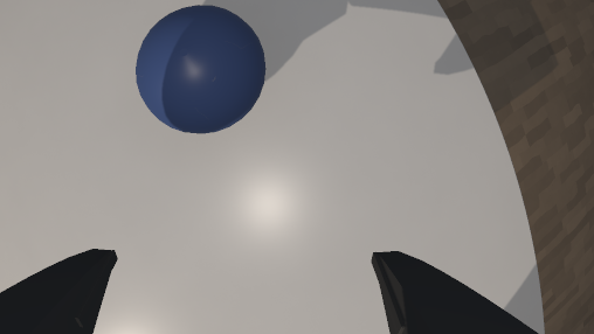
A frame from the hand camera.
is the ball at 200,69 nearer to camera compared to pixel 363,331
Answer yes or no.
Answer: Yes.
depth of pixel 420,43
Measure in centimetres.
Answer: 16.6
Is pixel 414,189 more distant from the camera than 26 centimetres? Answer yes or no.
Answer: No.
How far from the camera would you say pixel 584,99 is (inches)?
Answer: 41.9
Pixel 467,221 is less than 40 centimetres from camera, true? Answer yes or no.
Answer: Yes.
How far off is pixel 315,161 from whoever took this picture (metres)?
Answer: 0.166
